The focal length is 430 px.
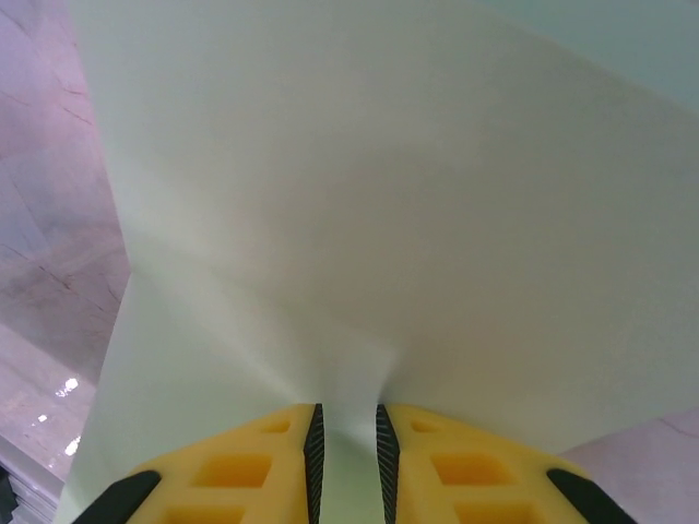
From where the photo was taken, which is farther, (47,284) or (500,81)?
(47,284)

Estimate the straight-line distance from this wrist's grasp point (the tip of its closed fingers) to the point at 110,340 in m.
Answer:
0.079

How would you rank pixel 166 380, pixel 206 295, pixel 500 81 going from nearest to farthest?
pixel 500 81 → pixel 206 295 → pixel 166 380

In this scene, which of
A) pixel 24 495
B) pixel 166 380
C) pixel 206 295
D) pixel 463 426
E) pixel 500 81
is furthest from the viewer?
pixel 24 495

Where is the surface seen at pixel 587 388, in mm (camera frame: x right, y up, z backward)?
(38, -20, -67)

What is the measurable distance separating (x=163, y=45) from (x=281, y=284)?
4.7 centimetres

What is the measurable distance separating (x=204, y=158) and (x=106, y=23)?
0.093 feet

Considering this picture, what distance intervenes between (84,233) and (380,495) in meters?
0.099

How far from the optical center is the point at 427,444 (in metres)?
0.070

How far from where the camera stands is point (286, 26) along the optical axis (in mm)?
61

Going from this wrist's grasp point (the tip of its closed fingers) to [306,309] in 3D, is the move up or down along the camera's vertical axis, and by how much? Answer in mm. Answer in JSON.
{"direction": "up", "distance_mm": 26}

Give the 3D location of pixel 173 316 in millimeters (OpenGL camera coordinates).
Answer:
(-43, -13, -107)

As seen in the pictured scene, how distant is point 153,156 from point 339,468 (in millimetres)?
85

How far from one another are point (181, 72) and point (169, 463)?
2.51 inches

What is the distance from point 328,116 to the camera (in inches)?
2.55

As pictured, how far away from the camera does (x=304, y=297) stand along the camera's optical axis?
0.279ft

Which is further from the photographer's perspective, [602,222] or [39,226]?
[39,226]

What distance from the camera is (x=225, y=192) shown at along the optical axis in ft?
0.265

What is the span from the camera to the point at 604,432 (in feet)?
0.232

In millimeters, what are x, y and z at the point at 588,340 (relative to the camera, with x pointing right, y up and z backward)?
(36, -11, -64)

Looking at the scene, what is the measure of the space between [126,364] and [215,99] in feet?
0.303

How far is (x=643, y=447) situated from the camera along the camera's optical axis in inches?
2.75

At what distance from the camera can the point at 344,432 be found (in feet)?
0.325

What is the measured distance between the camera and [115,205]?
3.82 inches

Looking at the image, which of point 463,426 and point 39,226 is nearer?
point 463,426

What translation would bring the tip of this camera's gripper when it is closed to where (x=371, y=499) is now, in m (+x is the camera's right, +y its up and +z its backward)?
(0.006, -0.025, -0.016)

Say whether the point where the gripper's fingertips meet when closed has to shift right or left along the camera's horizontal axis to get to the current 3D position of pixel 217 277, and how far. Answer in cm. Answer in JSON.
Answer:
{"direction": "left", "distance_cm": 2.9}
